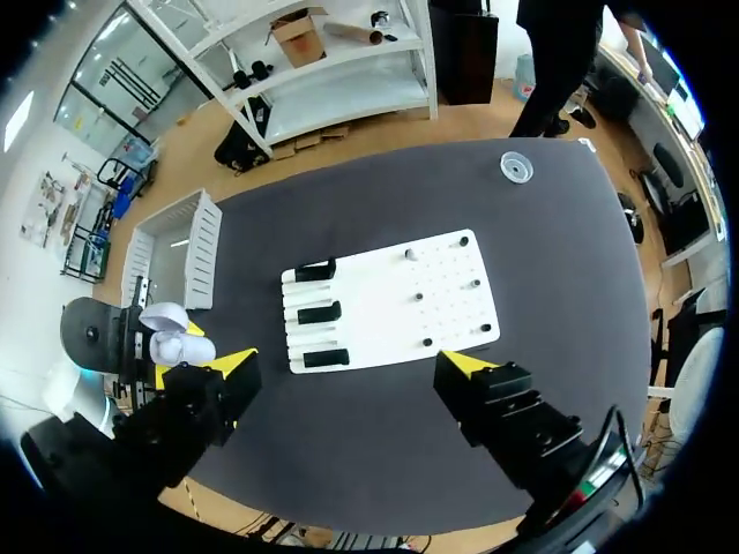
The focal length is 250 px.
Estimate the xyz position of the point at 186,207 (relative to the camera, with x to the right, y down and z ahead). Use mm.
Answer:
(-375, -139, 436)

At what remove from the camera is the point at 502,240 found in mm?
312

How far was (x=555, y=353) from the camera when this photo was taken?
9.69 inches

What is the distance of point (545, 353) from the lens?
25.2cm

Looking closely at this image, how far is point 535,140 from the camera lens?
33.7cm

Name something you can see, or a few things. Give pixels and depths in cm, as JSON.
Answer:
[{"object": "white slatted box", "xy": [206, 255], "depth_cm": 41.3}]

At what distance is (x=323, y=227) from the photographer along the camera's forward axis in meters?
0.39

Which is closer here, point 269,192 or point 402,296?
point 402,296

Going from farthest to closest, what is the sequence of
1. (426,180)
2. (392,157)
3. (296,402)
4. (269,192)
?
(269,192) → (392,157) → (426,180) → (296,402)

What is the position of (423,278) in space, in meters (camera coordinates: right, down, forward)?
(0.092, 0.013, 0.323)

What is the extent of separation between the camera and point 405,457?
0.862ft

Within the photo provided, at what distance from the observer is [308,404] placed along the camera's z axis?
1.045 feet

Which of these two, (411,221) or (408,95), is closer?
(411,221)

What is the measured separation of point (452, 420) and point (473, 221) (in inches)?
11.36

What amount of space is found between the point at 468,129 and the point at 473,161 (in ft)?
3.94

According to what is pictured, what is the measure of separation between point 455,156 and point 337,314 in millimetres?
327

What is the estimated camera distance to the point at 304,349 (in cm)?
33.7

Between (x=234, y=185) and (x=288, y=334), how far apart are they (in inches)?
63.83
